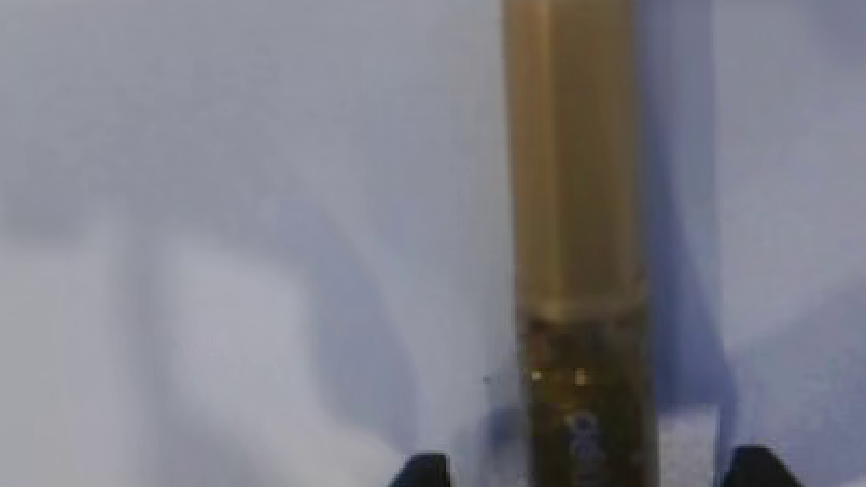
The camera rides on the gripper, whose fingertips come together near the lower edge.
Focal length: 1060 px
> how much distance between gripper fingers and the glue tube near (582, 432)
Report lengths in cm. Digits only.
1.5
